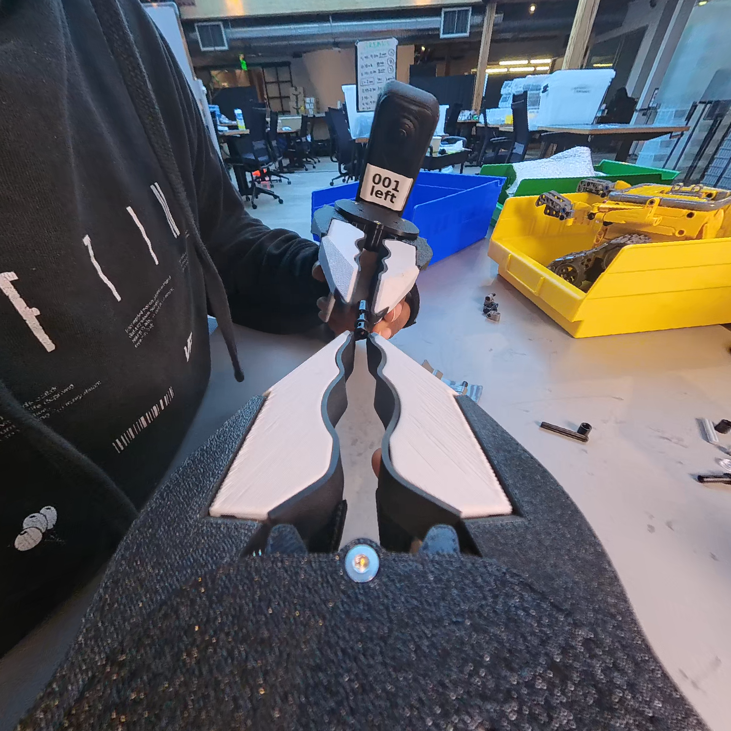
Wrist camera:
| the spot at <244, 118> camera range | 157 inches. |
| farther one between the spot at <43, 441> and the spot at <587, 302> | The spot at <587, 302>. |
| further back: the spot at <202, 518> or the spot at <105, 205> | The spot at <105, 205>. |
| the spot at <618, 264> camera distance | 10 inches. |
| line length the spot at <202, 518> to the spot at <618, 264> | 14 inches. |
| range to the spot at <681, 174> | 158 inches. |
